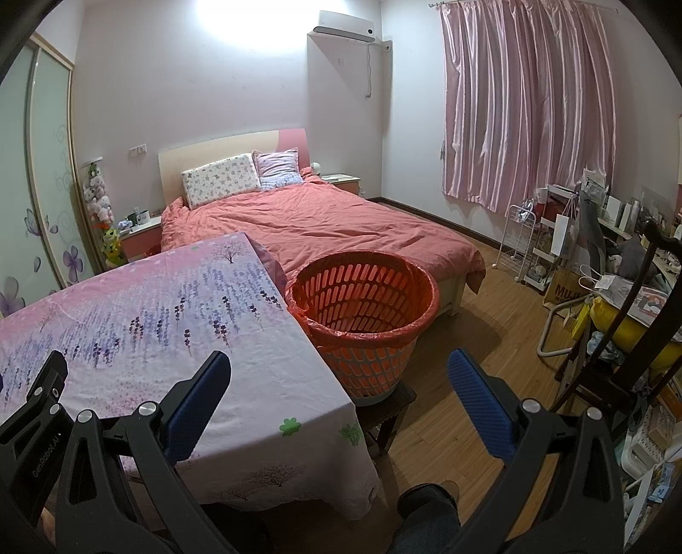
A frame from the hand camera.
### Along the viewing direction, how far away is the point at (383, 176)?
~320 centimetres.

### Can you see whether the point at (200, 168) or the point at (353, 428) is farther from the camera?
The point at (200, 168).

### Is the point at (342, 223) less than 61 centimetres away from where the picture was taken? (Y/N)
N.

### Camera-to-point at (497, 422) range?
~6 centimetres.

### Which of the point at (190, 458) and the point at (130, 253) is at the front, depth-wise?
The point at (190, 458).

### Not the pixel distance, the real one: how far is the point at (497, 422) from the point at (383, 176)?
~344 centimetres.

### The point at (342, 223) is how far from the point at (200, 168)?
~142 centimetres.

